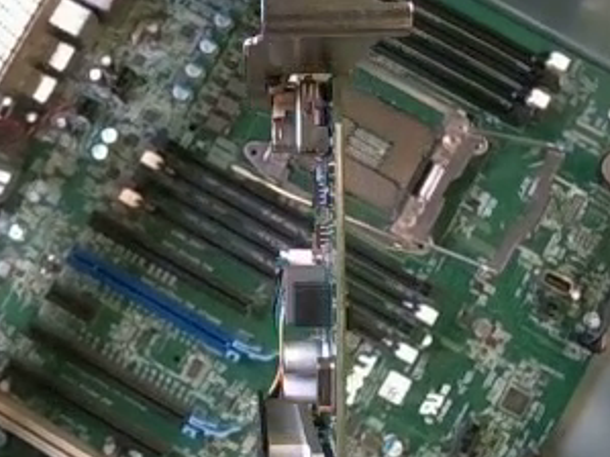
Tell me how far into the scene point (366, 366) sits, measured from the camera. Answer: 0.386 m
Give the depth of point (419, 358) relative to the camera. Answer: 0.386 m
Camera-to-point (500, 207) range? Answer: 0.392 m
Is the gap between the camera and point (423, 37) smaller than 0.7 m? Write 1 for yes and 0 for no. Answer: 1
